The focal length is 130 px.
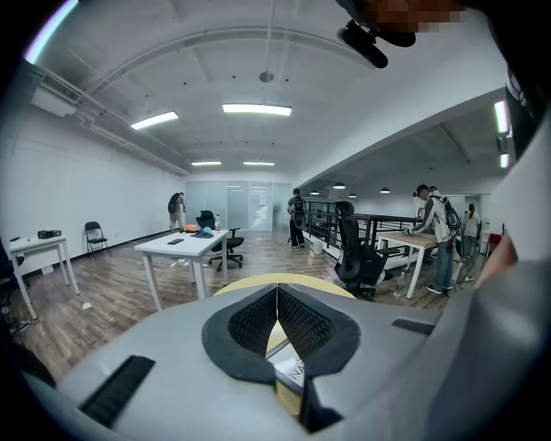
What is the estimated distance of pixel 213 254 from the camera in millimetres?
2831

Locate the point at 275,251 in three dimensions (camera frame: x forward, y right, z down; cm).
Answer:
(329.1, -6.9, 80.6)

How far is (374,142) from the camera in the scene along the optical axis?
5.181ft

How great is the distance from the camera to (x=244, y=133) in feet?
13.481

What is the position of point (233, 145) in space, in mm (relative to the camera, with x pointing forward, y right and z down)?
(5039, -1910, -3251)

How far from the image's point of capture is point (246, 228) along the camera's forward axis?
6.248 meters

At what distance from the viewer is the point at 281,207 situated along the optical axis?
6.483m

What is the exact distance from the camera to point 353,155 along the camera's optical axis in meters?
2.173

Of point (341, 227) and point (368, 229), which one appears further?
point (368, 229)

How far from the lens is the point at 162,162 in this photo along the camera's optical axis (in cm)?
360.4

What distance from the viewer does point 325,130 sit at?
10.088ft

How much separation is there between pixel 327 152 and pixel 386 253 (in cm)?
300.9

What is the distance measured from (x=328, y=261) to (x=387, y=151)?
16.232 ft

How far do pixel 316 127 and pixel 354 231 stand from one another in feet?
13.052

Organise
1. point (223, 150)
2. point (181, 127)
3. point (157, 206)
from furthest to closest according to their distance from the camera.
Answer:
point (223, 150) → point (157, 206) → point (181, 127)

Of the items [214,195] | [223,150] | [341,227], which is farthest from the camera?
[214,195]

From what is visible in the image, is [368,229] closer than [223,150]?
Yes

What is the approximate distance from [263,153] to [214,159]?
241.7 cm

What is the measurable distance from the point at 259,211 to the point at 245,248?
10.133 ft

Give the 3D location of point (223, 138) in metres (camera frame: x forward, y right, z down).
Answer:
(4.329, -2.102, -3.198)

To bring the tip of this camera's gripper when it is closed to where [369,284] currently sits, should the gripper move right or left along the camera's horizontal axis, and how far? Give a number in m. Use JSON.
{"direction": "right", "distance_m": 0.934}

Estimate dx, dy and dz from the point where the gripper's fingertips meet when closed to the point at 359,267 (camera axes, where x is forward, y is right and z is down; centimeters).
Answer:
(99.2, 78.3, 40.1)

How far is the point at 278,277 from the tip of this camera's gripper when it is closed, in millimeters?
621

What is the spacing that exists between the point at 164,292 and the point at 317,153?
4795 millimetres

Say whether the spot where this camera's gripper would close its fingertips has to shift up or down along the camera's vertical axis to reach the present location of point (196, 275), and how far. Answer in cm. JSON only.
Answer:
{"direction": "down", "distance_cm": 36.5}

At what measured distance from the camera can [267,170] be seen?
6222 mm

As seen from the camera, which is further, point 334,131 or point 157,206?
point 157,206
